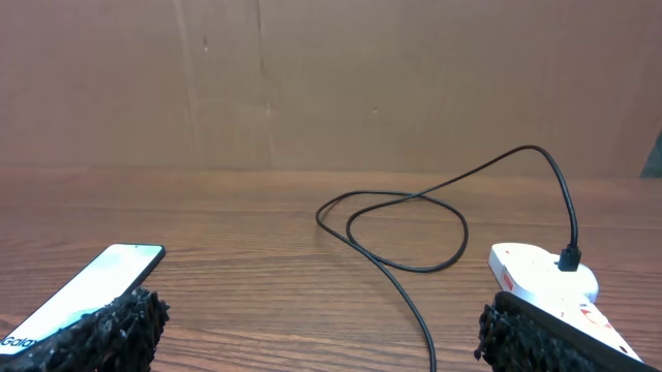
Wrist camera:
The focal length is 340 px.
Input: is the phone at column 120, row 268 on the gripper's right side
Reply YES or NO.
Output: NO
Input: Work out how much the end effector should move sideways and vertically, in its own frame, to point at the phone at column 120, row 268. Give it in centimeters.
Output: left: 23.9 / down: 17.4
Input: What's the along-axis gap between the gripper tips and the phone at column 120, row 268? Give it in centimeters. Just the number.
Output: 23.4
